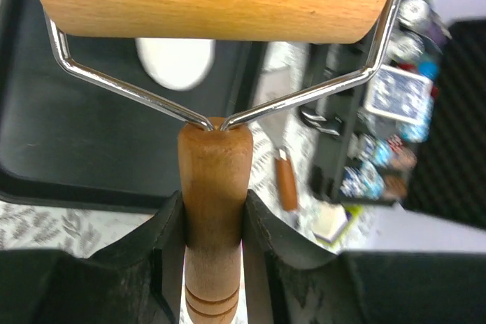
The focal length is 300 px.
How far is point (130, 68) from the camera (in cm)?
27.8
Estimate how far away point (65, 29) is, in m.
0.09
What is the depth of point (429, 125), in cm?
52.0
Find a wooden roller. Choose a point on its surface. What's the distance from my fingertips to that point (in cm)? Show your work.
Where the fingertips would meet: at (213, 196), depth ≈ 14.9 cm
Wooden roller: at (312, 15), depth ≈ 8.2 cm
Ahead = object depth - fingertip depth = 8.2 - 14.9 = -6.7 cm
Right of the fingertips ≈ 2.7 cm
Down from the fingertips ≈ -5.8 cm
Straight-line distance = sqrt(ahead^2 + right^2 + down^2) = sqrt((-6.7)^2 + 2.7^2 + (-5.8)^2) = 9.3 cm
